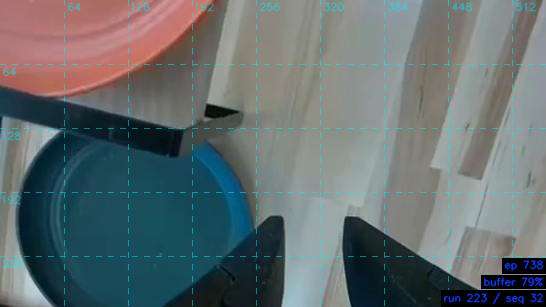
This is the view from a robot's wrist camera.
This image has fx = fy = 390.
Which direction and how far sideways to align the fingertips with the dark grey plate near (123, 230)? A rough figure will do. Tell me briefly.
0.15m to the left.
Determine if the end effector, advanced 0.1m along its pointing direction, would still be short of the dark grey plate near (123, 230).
Yes
